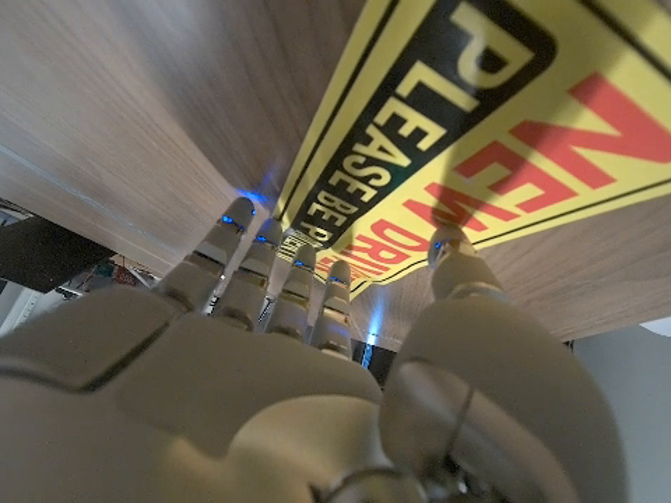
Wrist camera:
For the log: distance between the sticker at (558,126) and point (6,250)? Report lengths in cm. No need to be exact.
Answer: 93cm.
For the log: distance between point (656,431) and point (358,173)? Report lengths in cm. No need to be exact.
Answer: 166cm.
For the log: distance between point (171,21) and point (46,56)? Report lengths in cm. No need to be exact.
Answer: 8cm.
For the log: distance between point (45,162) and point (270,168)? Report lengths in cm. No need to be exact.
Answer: 22cm.
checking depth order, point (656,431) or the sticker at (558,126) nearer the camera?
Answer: The sticker at (558,126).
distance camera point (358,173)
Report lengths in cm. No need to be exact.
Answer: 13cm.
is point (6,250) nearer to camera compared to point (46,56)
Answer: Nope.
